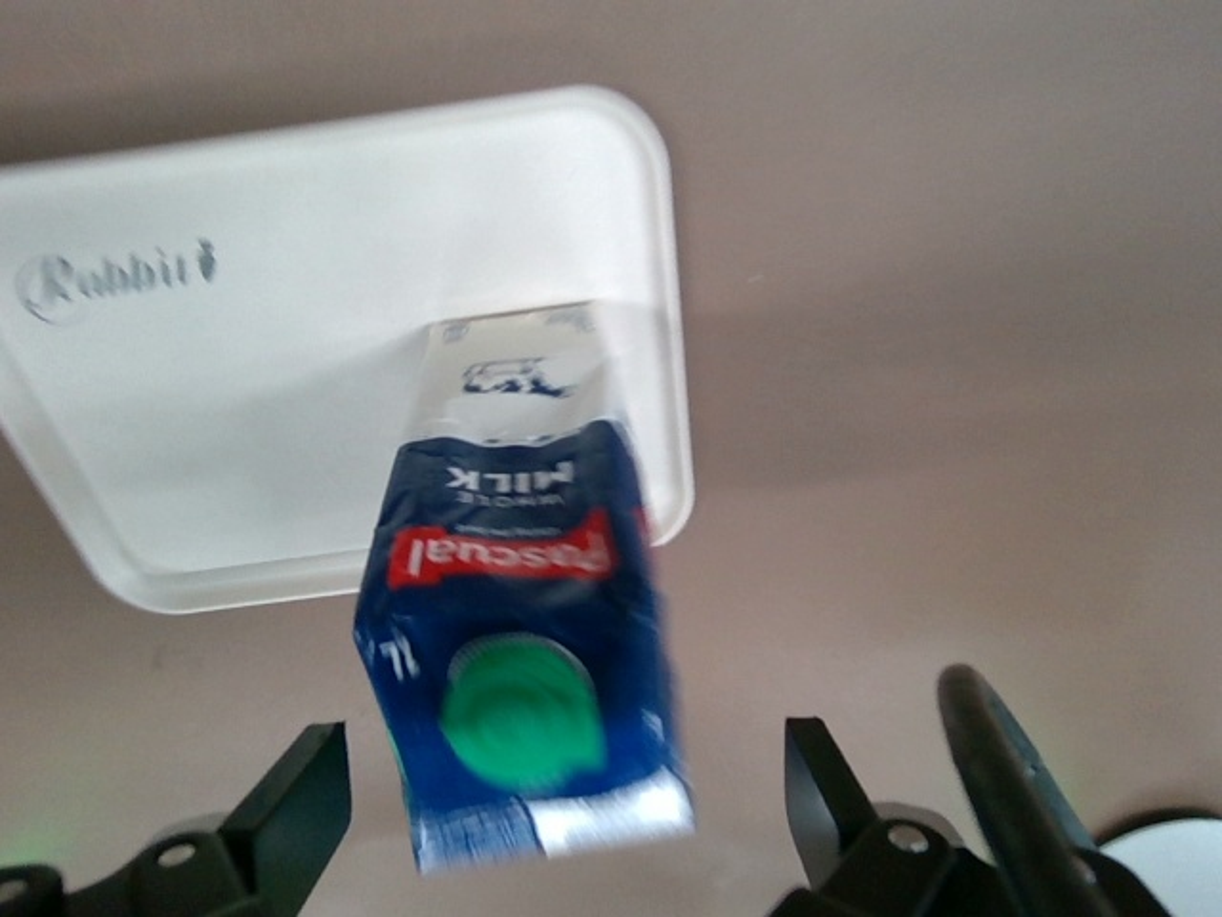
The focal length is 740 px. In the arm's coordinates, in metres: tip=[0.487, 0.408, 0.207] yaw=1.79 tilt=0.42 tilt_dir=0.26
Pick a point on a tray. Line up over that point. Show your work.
Tray: pixel (251, 421)
Spot straight below the gripper: (566, 730)
Error right in the image ≈ -0.156 m
Error up in the image ≈ -0.025 m, after correcting for the viewing angle (in raw pixels, the point is above the landing spot)
Image right, in the arm's axes = (cos(yaw), sin(yaw)) = (cos(1.79), sin(1.79)) = (-0.217, 0.976)
Image up, in the arm's axes = (-sin(yaw), cos(yaw)) = (-0.976, -0.217)
Move = error right · image right + error up · image up = -0.156 · (-0.217, 0.976) + (-0.025) · (-0.976, -0.217) = (0.058, -0.147) m
New position = tip + move = (0.487, 0.408) + (0.058, -0.147) = (0.545, 0.261) m
Length of the move = √(0.058² + (-0.147)²) = 0.158 m
Already lined up (within 0.02 m)? 0.158 ≥ 0.02, so no
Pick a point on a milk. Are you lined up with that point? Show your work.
Milk: pixel (520, 640)
Spot straight below the gripper: (566, 730)
Error right in the image ≈ -0.009 m
Error up in the image ≈ 0.018 m
Image right, in the arm's axes = (cos(yaw), sin(yaw)) = (cos(1.79), sin(1.79)) = (-0.217, 0.976)
Image up, in the arm's axes = (-sin(yaw), cos(yaw)) = (-0.976, -0.217)
Move = error right · image right + error up · image up = -0.009 · (-0.217, 0.976) + 0.018 · (-0.976, -0.217) = (-0.016, -0.013) m
New position = tip + move = (0.487, 0.408) + (-0.016, -0.013) = (0.471, 0.395) m
Length of the move = √((-0.016)² + (-0.013)²) = 0.021 m
Lined up (within 0.02 m)? 0.021 ≥ 0.02, so no
